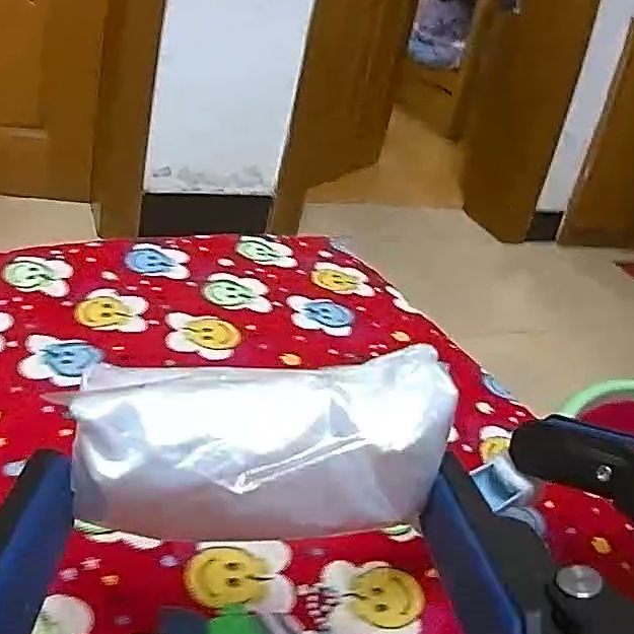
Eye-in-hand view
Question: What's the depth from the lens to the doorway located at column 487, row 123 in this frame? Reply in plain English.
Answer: The camera sees the doorway located at column 487, row 123 at a depth of 210.1 cm.

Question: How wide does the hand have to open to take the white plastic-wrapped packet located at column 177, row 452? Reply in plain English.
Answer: The white plastic-wrapped packet located at column 177, row 452 is roughly 3.0 cm across.

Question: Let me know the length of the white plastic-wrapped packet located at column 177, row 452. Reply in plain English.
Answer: The longest side of the white plastic-wrapped packet located at column 177, row 452 is approximately 6.5 cm.

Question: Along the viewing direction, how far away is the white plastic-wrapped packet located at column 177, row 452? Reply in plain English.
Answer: In this image, the depth of the white plastic-wrapped packet located at column 177, row 452 is roughly 9.9 cm.

